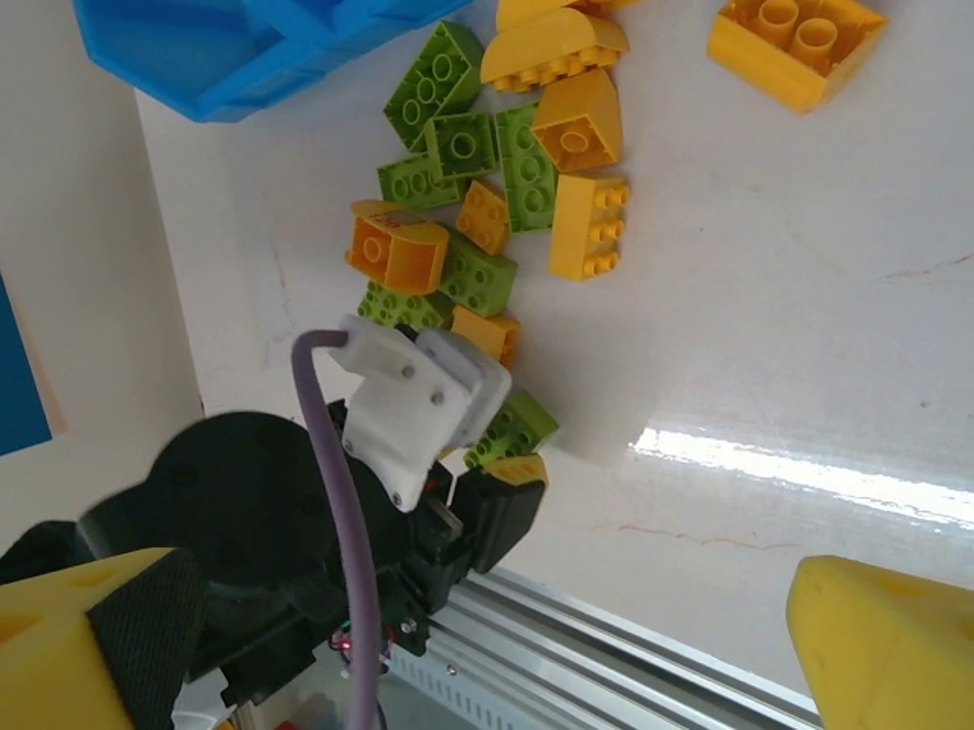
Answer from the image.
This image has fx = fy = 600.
The orange-yellow brick at (589, 224), compared to the orange lego at (397, 250), appears on the right side in the image.
Relative to the lime green brick at (522, 425), the orange lego at (397, 250) is, in the camera's directions, 6.8 cm left, 9.5 cm up and 3.0 cm back.
In image terms, the vertical direction the lime green brick at (522, 425) must move to reach the orange-yellow brick at (589, 224) is up.
